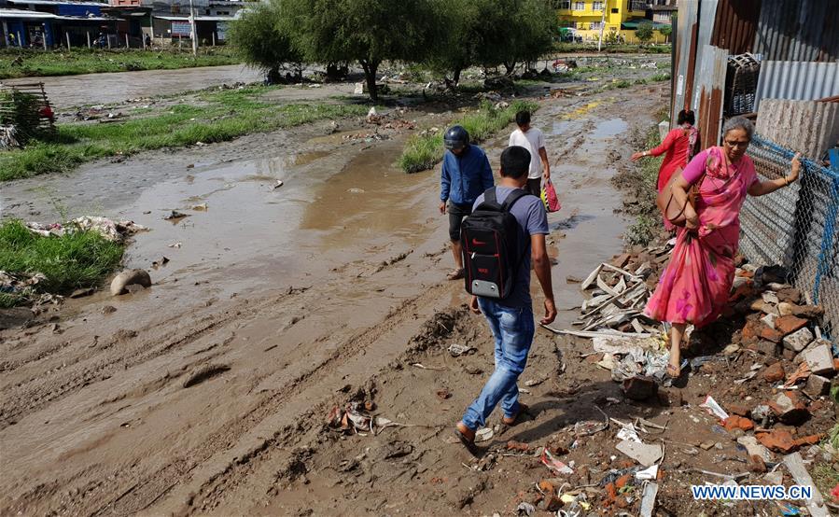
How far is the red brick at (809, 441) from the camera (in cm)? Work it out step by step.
Edge pixels: (792, 441), (824, 435)
Physical span ≈ 19.2 cm
Apparent span = √((824 − 792)² + (441 − 435)²) = 33 px
Focal length ≈ 610 px
Distance = focal length × physical span ÷ apparent span = 610 × 19.2 ÷ 33 = 354.9 cm
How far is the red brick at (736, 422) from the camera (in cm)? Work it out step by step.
Edge pixels: (723, 422), (754, 424)
Physical span ≈ 20.0 cm
Apparent span = √((754 − 723)² + (424 − 422)²) = 31 px
Distance = focal length × physical span ÷ apparent span = 610 × 20.0 ÷ 31 = 393.5 cm
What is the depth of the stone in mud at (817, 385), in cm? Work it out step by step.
Edge pixels: (805, 385), (831, 385)
Physical span ≈ 16.8 cm
Apparent span = 831 − 805 = 26 px
Distance = focal length × physical span ÷ apparent span = 610 × 16.8 ÷ 26 = 394.2 cm
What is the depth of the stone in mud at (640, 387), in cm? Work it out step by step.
Edge pixels: (622, 388), (658, 391)
Physical span ≈ 25.1 cm
Apparent span = √((658 − 622)² + (391 − 388)²) = 36 px
Distance = focal length × physical span ÷ apparent span = 610 × 25.1 ÷ 36 = 425.3 cm
